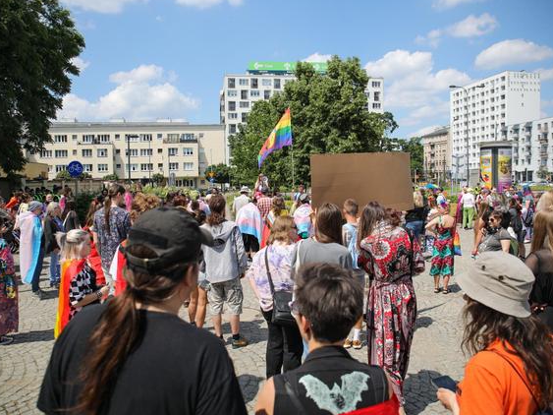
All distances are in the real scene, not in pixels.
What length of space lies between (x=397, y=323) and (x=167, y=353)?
3028 mm

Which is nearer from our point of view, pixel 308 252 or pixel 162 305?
pixel 162 305

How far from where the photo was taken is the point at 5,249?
599 cm

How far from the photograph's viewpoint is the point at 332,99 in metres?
32.5

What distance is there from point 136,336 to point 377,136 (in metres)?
33.4

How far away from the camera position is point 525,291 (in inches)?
79.7

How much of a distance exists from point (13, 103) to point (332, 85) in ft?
70.7

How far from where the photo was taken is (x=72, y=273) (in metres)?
4.35

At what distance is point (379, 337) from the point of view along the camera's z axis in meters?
3.97

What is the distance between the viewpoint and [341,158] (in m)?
7.25

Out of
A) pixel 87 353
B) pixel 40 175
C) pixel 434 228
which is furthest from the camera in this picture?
pixel 40 175

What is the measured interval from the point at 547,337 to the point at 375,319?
6.96 feet

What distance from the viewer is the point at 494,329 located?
2030mm

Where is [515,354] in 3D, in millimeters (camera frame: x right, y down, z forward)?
(1059, 651, 1886)

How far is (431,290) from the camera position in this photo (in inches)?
347

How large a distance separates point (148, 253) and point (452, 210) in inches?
1043

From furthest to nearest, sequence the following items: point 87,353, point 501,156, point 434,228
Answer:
point 501,156 → point 434,228 → point 87,353

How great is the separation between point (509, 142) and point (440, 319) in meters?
26.0

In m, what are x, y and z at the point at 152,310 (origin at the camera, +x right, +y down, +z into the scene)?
(-0.45, 0.37, 1.52)

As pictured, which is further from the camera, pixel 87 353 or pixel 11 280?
pixel 11 280

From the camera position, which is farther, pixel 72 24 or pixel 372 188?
pixel 72 24

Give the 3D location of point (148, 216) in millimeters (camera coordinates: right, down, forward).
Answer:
(-490, 36, 1611)

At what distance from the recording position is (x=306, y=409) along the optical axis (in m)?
1.64
